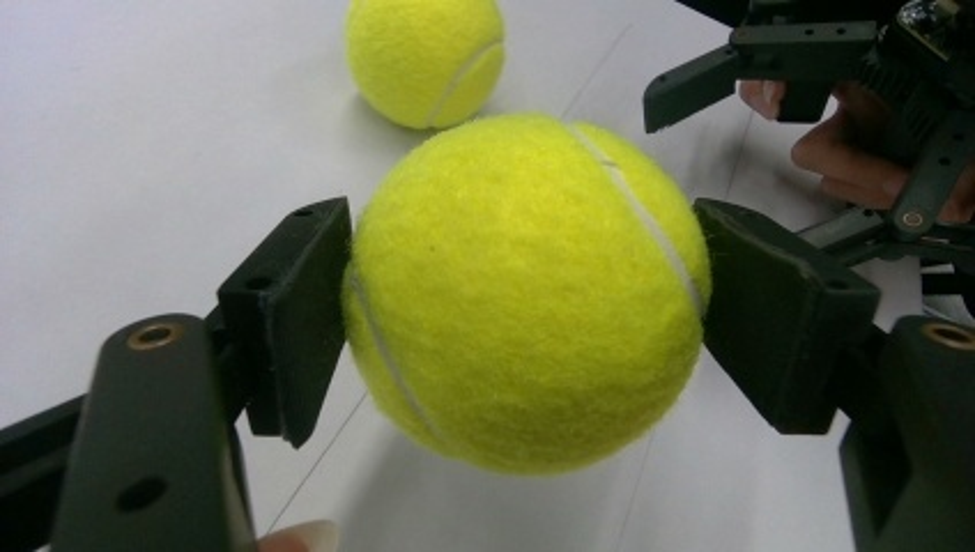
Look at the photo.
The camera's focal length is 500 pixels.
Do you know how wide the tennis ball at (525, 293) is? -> 62 mm
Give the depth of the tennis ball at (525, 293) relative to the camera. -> 74 mm
